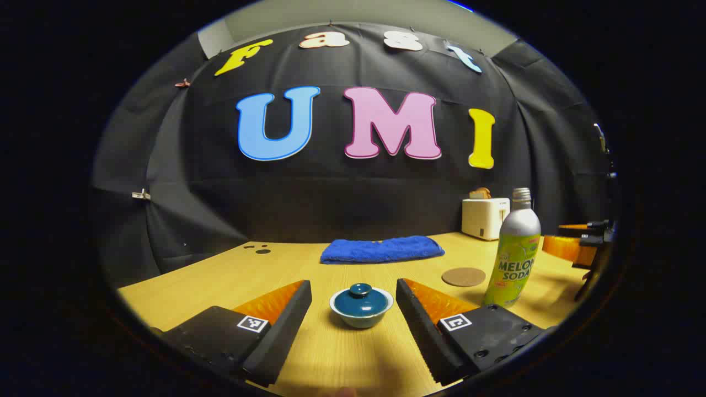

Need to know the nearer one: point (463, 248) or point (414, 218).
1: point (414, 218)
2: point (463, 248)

2

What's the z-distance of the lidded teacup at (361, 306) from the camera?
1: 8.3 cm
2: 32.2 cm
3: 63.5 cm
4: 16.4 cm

4

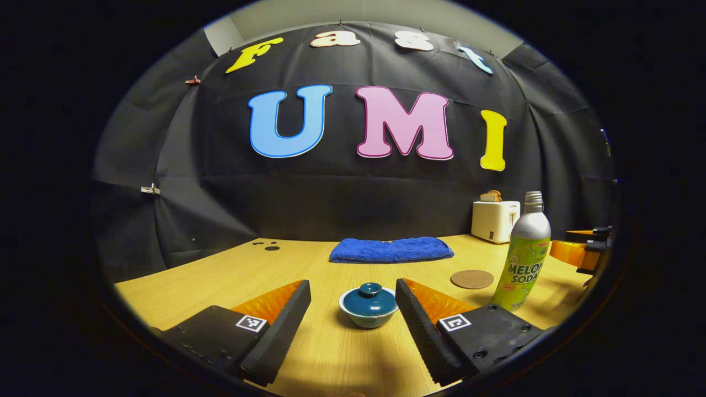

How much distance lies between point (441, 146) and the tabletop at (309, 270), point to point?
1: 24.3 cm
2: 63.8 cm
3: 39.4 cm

2

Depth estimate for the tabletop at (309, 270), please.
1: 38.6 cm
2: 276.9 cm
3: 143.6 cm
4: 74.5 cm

1

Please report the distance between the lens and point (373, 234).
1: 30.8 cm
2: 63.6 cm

2

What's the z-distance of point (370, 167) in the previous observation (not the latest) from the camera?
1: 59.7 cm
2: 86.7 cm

1

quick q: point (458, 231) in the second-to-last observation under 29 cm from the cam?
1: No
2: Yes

1

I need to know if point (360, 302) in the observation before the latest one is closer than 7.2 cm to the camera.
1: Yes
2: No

2

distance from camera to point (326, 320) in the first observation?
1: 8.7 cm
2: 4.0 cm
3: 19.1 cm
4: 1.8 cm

3

